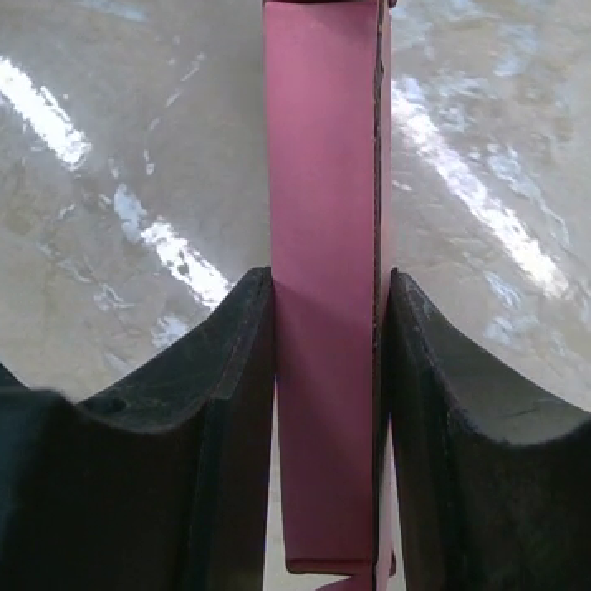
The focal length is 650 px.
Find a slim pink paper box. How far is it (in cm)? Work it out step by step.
Pixel: (328, 24)
Endpoints: (273, 269), (389, 270)
Span in the image = sqrt((389 - 273)^2 + (270 - 269)^2) = 116 px
True span: about 2.3 cm
Depth = focal length * true span / span in the image = 650 * 2.3 / 116 = 12.9 cm
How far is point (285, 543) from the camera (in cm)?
13.5
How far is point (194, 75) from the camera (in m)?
0.229
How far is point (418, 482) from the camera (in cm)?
8.1
